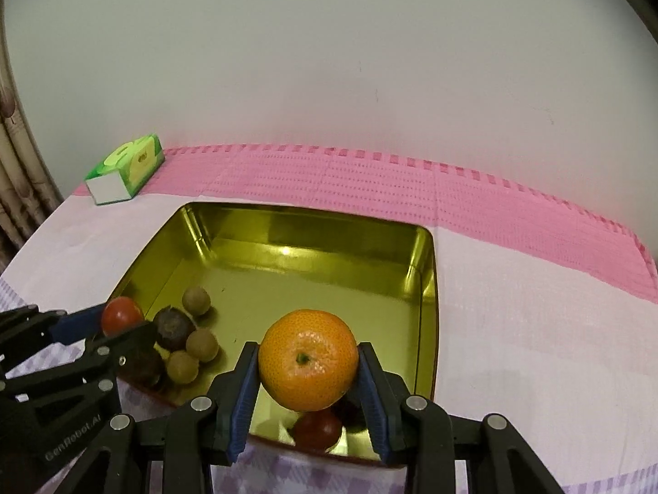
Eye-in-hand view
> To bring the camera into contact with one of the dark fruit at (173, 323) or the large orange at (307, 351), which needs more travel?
The dark fruit.
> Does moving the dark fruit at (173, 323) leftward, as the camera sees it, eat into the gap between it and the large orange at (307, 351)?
No.
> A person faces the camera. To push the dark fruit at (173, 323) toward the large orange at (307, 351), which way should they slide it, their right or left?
Left.
